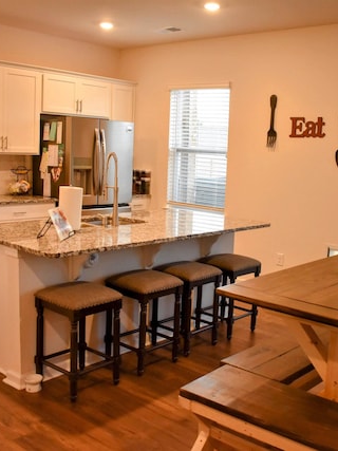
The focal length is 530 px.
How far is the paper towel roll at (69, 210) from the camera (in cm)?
343.0
